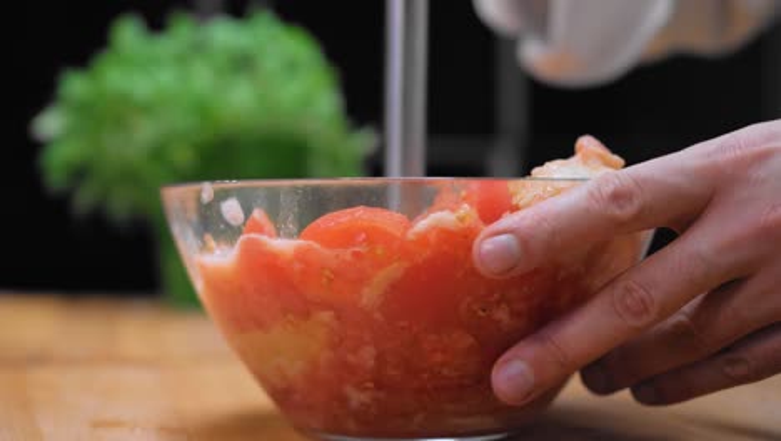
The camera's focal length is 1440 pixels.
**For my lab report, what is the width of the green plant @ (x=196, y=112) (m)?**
roughly 0.180 meters

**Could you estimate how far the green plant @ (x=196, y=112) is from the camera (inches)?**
roughly 32.4 inches

